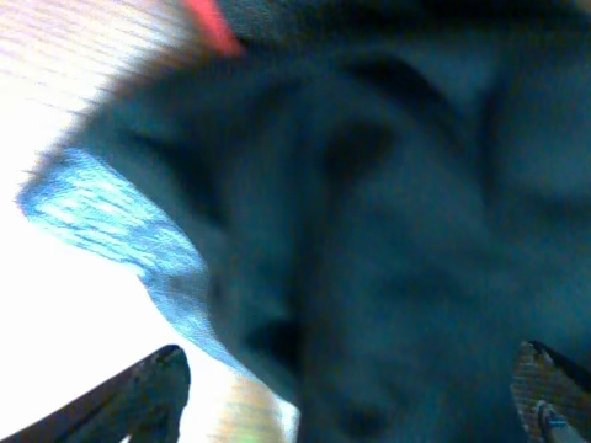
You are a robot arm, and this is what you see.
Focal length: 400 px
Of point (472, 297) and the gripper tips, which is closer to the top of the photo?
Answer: Point (472, 297) is closer to the top edge than the gripper tips.
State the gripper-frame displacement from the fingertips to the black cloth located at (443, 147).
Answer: 2.9cm right, 3.9cm up and 5.0cm forward, gripper frame.
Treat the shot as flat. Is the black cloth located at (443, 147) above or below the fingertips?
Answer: In the shot, the black cloth located at (443, 147) is above the fingertips.
